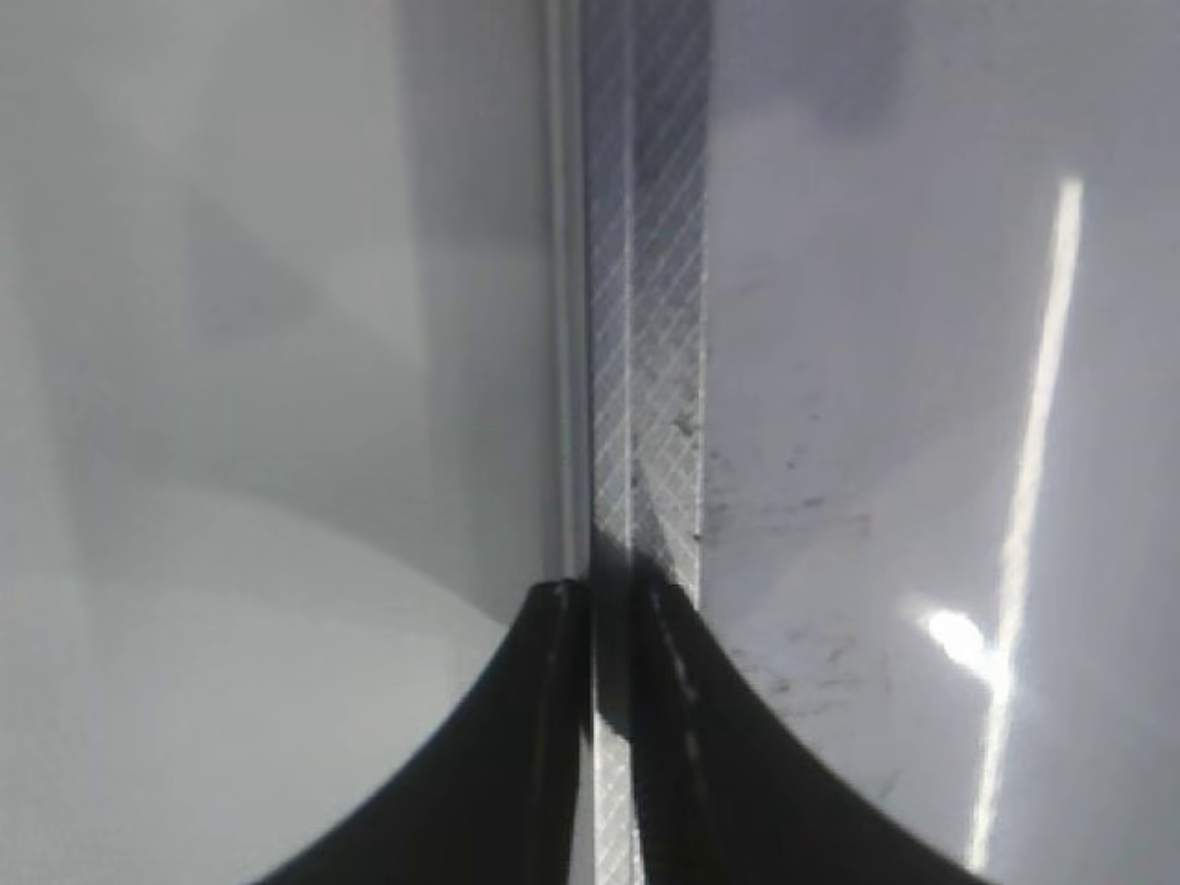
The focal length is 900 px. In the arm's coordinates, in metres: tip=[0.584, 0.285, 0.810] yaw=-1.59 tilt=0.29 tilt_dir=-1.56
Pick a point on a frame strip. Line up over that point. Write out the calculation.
Frame strip: at (646, 277)
Spot straight below the gripper: (594, 627)
Offset right in the image ≈ 0.005 m
Offset up in the image ≈ 0.049 m
Image right, in the arm's axes = (cos(yaw), sin(yaw)) = (cos(-1.59), sin(-1.59)) = (-0.019, -1.000)
Image up, in the arm's axes = (-sin(yaw), cos(yaw)) = (1.000, -0.019)
Move = offset right × image right + offset up × image up = 0.005 × (-0.019, -1.000) + 0.049 × (1.000, -0.019) = (0.049, -0.006) m
Goal = tip + move = (0.584, 0.285) + (0.049, -0.006) = (0.633, 0.279) m
Length of the move = √(0.049² + (-0.006)²) = 0.049 m
Lined up before moving (within 0.02 m)? 0.049 ≥ 0.02, so no
